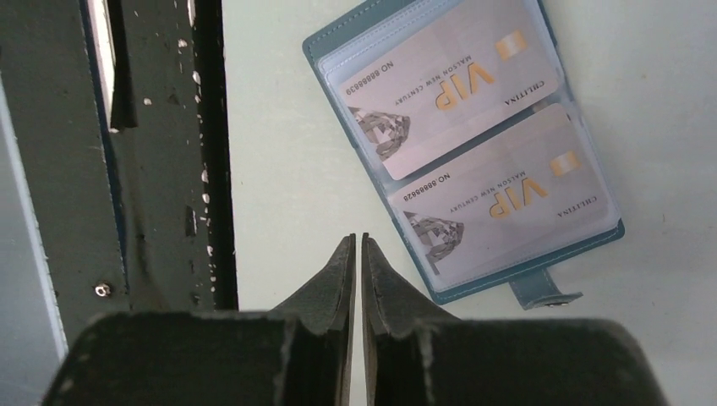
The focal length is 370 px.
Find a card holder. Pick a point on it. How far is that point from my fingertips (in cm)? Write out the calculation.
Where the fingertips would meet: pixel (357, 244), depth ≈ 14.9 cm
Card holder: pixel (439, 72), depth ≈ 16.3 cm
Forward = object depth - fingertip depth = 16.3 - 14.9 = 1.4 cm
Right of the fingertips ≈ 3.6 cm
Down from the fingertips ≈ -7.6 cm
Total distance = √(forward² + right² + down²) = √(1.4² + 3.6² + (-7.6)²) = 8.5 cm
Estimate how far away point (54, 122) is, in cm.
20.7
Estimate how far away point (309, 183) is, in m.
0.202
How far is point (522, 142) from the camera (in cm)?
16.6
